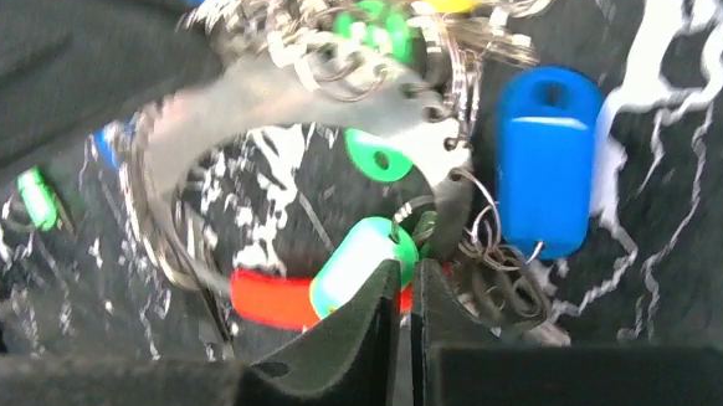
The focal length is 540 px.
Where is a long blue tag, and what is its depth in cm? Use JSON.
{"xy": [550, 98], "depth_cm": 12.0}
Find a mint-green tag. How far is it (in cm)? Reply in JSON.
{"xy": [379, 160], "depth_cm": 14.9}
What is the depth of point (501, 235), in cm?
14.1
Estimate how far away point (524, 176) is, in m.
0.127
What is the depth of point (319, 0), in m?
0.137
